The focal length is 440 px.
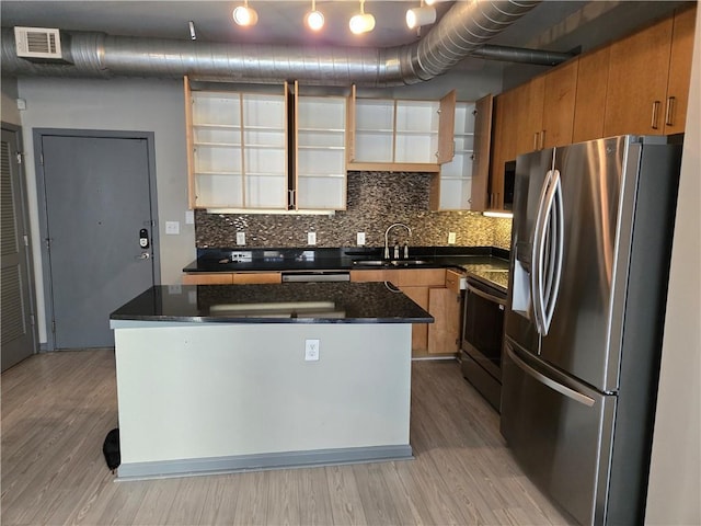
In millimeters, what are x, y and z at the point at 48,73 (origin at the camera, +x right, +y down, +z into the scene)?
(-2314, -1449, 3340)

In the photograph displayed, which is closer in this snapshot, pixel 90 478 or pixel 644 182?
pixel 644 182

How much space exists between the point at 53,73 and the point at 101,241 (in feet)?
4.94

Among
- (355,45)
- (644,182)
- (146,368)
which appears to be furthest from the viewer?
(355,45)

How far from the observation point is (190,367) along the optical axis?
2264 mm

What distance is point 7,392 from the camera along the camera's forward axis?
332cm

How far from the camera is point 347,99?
13.1 feet

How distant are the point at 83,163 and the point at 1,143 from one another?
0.61m

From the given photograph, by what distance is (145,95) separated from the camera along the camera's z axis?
4.04 m

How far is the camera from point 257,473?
234cm

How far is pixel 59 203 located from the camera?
13.4ft

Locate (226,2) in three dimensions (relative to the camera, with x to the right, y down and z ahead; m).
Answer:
(-0.83, -1.74, 2.91)

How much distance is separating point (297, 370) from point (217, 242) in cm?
234

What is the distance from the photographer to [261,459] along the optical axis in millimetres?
2371

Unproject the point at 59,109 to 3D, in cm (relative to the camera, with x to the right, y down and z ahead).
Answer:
(-265, -140, 396)

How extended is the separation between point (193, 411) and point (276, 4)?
2632mm

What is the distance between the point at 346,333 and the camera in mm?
2355

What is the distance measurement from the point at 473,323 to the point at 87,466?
275 centimetres

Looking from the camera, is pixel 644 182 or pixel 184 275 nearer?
pixel 644 182

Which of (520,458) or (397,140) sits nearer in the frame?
(520,458)

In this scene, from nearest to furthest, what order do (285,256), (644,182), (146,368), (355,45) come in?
(644,182) → (146,368) → (355,45) → (285,256)

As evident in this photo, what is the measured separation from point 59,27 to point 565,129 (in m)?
3.85

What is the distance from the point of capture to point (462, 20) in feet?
8.18
